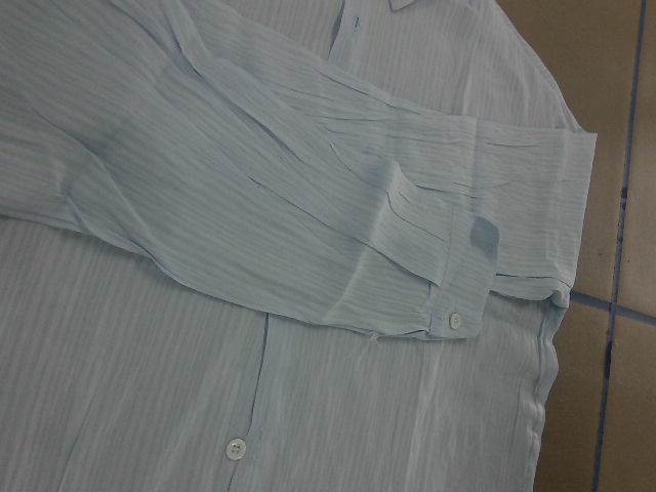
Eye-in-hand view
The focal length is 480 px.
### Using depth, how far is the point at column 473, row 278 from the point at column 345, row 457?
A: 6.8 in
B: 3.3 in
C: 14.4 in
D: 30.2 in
A: 6.8 in

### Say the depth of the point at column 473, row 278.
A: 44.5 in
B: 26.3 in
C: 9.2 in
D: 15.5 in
D: 15.5 in

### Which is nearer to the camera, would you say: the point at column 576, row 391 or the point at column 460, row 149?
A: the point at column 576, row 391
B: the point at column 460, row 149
B: the point at column 460, row 149

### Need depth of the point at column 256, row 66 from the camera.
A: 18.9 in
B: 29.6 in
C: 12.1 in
C: 12.1 in

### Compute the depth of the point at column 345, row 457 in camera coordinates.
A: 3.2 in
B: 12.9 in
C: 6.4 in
B: 12.9 in

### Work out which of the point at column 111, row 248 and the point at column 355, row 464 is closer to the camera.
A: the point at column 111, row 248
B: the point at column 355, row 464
A: the point at column 111, row 248

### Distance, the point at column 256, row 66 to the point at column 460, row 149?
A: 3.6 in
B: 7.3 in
B: 7.3 in

